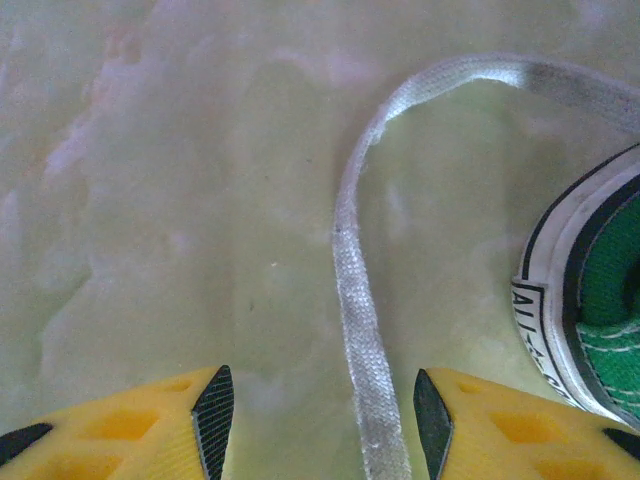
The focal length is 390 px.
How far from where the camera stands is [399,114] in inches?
4.19

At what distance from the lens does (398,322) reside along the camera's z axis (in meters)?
0.10

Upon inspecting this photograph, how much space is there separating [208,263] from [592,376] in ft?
0.29

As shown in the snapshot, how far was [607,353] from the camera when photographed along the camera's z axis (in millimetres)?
77

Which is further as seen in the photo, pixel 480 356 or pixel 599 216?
pixel 480 356

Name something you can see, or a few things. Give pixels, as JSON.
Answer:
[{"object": "flat white lace", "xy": [352, 300]}]

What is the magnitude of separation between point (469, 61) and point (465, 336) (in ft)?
0.25

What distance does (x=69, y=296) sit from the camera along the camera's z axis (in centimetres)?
9.7

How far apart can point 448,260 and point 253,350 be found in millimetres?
56

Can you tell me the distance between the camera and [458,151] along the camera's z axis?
10.7 cm

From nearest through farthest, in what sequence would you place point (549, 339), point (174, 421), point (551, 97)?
point (174, 421)
point (549, 339)
point (551, 97)

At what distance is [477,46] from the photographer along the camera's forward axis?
4.31 inches

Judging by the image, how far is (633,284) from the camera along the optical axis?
0.08 m

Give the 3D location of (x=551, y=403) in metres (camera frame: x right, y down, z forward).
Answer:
(0.043, 0.030, 0.072)

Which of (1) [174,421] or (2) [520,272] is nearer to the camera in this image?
(1) [174,421]

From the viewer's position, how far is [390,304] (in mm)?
102

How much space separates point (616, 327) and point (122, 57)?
130 millimetres

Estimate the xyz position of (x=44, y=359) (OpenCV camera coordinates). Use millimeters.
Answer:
(-67, 29, 95)
